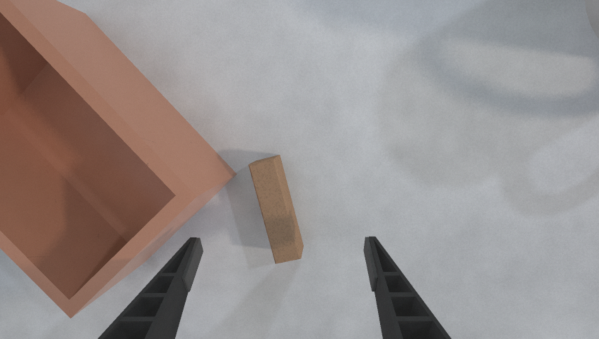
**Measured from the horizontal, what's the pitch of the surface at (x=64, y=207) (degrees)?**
90

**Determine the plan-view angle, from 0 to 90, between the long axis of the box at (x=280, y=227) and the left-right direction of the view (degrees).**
76

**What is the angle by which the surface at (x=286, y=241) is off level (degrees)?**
0

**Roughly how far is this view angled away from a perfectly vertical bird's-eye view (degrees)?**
9

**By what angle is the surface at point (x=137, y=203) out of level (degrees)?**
0

